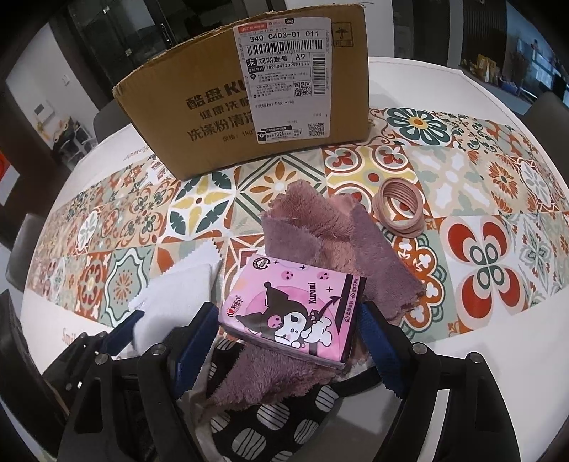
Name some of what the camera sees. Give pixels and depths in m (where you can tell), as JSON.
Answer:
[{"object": "purple fluffy towel", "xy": [330, 231], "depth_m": 0.154}, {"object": "white cloth", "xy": [177, 288], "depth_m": 0.173}, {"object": "cardboard box", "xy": [213, 117], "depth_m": 0.170}, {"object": "pink Kuromi tissue pack", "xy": [294, 312], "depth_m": 0.102}, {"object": "pink rings", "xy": [402, 210]}]

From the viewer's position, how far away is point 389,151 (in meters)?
0.198

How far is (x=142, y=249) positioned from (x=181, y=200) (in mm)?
73

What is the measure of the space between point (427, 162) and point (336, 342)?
0.203 metres

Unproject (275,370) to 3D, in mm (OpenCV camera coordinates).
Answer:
(-7, 65, 101)

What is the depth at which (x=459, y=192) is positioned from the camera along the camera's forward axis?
0.528ft

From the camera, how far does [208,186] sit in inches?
8.96

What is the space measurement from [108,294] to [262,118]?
0.260 m

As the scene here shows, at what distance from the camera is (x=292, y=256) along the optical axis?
0.152 m

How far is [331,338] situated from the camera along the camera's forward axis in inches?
3.64

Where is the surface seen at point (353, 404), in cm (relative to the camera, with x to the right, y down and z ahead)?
(4.2, 10.4, 11.0)

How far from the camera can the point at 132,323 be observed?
0.480 feet

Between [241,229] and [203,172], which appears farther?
[203,172]

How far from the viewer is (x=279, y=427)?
88 millimetres

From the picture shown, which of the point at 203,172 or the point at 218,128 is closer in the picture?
the point at 218,128

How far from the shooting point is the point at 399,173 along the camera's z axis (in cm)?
18.3

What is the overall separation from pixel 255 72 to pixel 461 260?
0.225 metres
